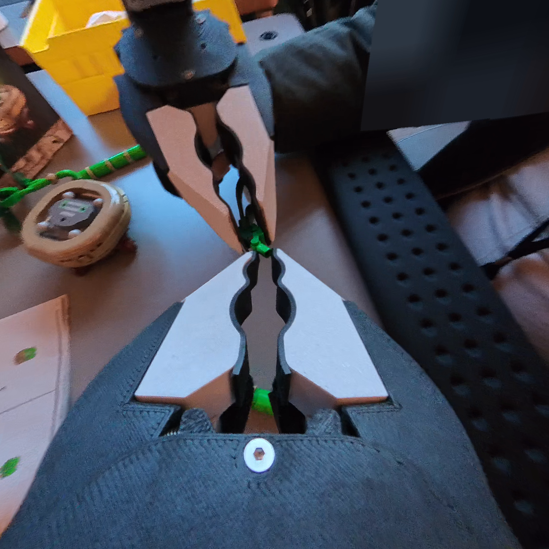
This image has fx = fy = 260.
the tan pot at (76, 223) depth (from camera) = 0.24 metres
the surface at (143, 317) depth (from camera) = 0.25 metres
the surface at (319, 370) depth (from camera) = 0.07 metres
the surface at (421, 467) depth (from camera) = 0.05 metres
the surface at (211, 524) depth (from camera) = 0.04 metres
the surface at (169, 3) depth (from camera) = 0.16 metres
